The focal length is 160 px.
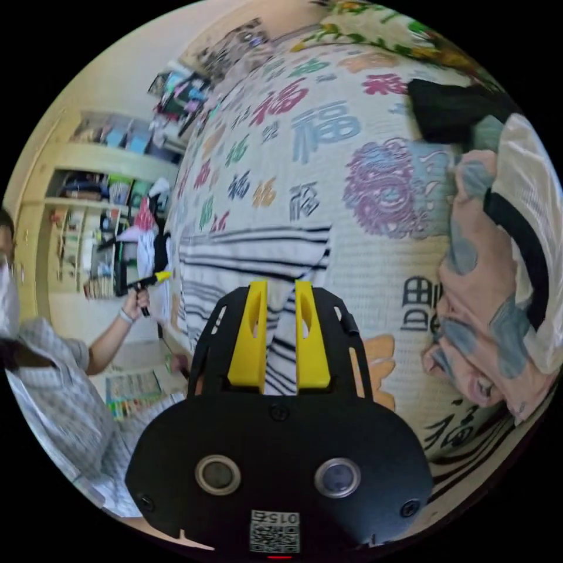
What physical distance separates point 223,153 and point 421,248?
0.56 meters

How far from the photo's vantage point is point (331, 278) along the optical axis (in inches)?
8.08

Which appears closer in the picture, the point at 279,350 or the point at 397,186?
the point at 397,186

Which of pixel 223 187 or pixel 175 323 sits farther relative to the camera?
pixel 175 323

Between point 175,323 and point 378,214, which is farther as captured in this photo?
point 175,323

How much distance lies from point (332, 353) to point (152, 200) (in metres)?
1.44

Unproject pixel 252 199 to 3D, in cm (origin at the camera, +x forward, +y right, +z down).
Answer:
(29.9, -5.9, -17.1)

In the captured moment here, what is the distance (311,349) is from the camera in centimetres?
7.1

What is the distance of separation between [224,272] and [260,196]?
0.581 feet

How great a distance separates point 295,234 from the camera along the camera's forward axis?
0.784 ft

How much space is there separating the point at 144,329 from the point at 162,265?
2.42 m

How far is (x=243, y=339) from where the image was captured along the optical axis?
75 millimetres

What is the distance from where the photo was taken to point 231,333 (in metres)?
0.08

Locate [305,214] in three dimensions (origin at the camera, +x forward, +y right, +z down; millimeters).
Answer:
(228, 34, -104)

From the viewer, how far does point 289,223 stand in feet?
0.81

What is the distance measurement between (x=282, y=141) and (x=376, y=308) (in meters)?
0.34

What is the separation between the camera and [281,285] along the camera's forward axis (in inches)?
9.96

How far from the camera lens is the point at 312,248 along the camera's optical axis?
22.2cm

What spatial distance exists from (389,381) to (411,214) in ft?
0.66

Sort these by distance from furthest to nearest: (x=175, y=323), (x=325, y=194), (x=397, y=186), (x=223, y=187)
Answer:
(x=175, y=323), (x=223, y=187), (x=325, y=194), (x=397, y=186)

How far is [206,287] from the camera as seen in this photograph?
0.41m

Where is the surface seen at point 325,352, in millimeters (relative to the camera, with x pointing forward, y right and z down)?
(69, 19, 30)

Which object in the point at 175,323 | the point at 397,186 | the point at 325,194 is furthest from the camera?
the point at 175,323
